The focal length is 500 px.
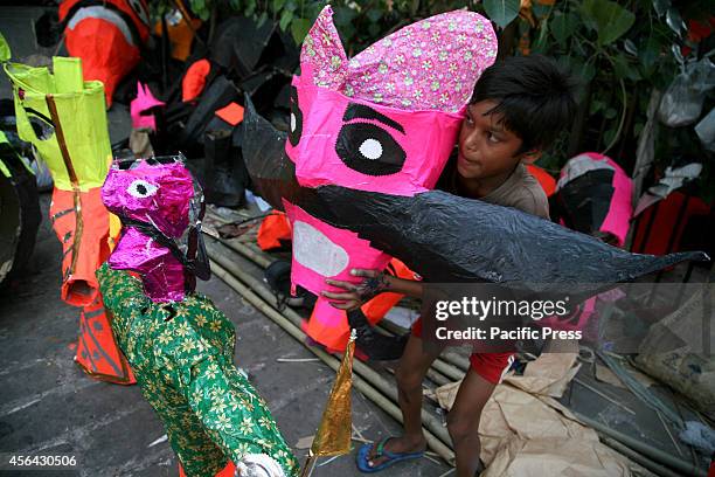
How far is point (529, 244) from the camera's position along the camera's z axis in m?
1.22

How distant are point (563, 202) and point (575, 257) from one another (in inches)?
63.8

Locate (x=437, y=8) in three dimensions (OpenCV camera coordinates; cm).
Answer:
(37, -106, 233)

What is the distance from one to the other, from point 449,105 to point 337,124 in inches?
11.4

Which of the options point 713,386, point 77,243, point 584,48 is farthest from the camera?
point 584,48

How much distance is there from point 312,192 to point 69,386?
5.45ft

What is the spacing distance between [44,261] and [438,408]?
2.54 m

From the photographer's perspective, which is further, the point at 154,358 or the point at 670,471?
the point at 670,471

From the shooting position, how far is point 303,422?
220cm

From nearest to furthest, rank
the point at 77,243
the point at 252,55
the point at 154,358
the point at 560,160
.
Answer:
the point at 154,358 → the point at 77,243 → the point at 560,160 → the point at 252,55

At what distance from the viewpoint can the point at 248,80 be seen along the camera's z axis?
466 centimetres

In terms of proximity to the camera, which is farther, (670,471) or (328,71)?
(670,471)

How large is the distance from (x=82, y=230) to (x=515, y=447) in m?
1.91

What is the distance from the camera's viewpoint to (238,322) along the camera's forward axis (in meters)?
2.80

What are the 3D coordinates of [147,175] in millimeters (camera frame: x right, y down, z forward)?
(-503, -150, 1208)

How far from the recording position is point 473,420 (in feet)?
5.65

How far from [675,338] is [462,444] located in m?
1.59

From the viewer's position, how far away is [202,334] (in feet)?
4.22

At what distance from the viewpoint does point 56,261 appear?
315 cm

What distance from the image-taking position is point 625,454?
6.95 feet

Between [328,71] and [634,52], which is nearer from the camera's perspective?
[328,71]

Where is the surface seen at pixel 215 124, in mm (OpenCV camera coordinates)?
(-1221, -980, 4328)

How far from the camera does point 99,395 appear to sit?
221cm
